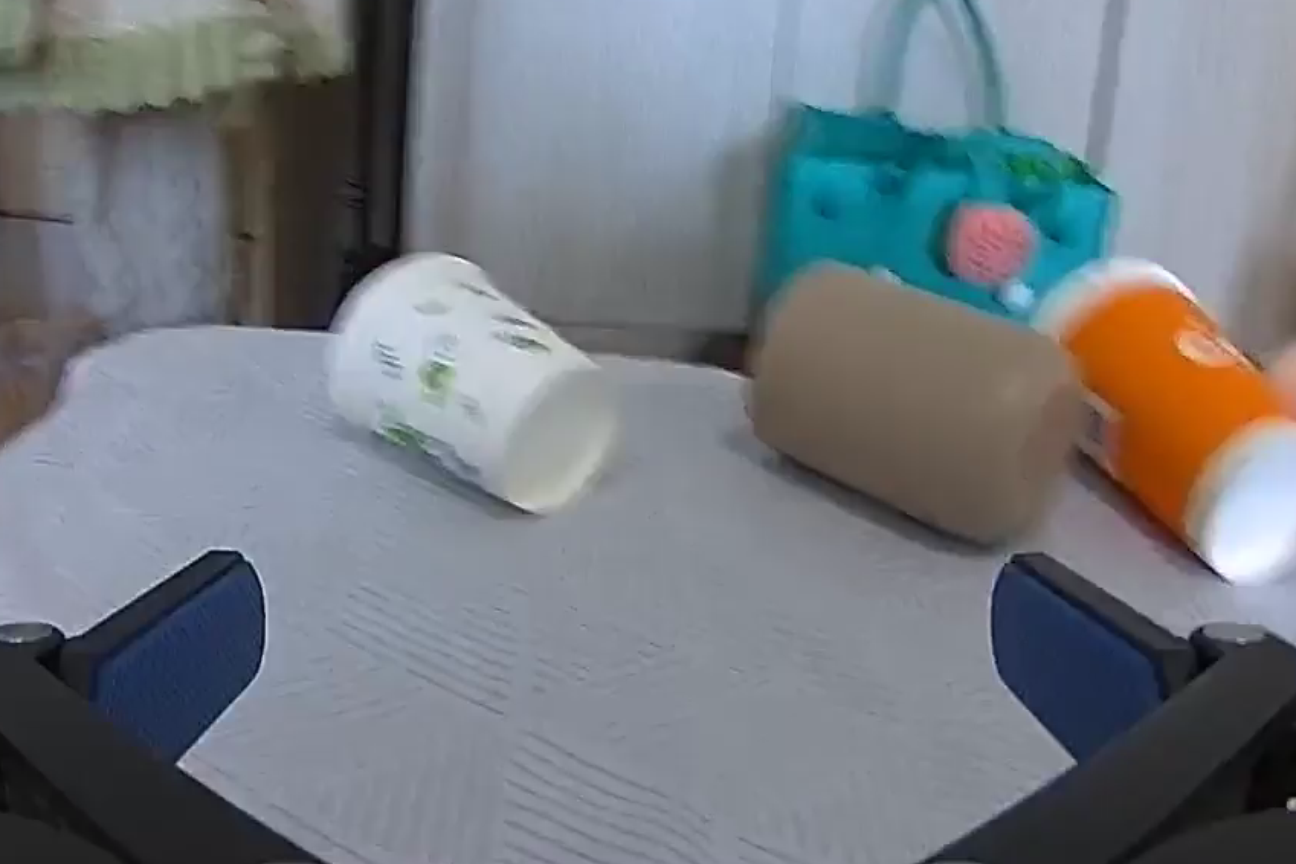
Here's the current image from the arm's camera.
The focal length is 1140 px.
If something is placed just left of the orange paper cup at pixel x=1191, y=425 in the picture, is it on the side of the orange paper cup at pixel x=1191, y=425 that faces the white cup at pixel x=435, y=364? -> Yes.
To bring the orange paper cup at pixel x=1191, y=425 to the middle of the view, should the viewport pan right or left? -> Right.
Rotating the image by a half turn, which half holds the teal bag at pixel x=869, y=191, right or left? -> Left.
